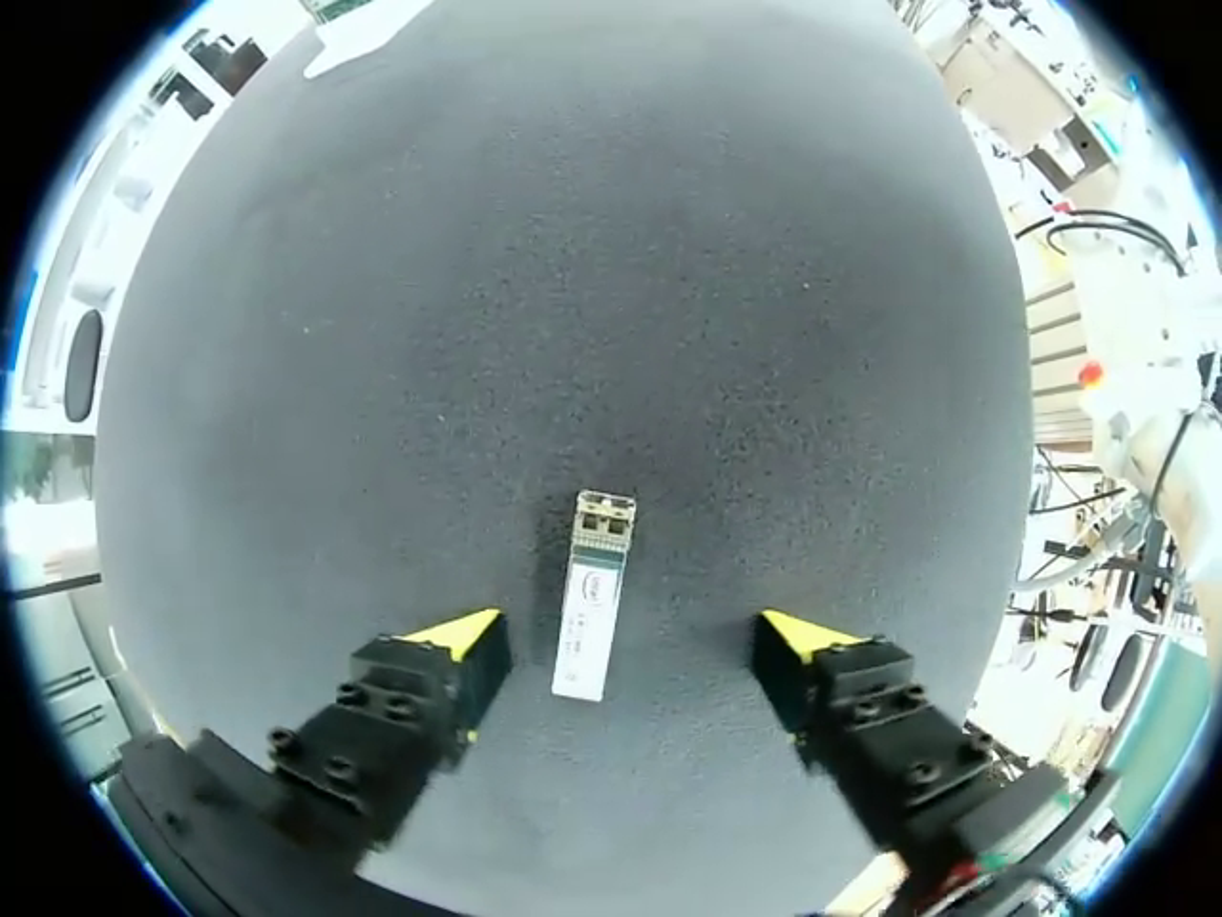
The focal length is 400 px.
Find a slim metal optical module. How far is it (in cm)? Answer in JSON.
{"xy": [590, 619], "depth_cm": 9.3}
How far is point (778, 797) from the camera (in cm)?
9.6
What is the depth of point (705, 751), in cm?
9.8
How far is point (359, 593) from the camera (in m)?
0.093
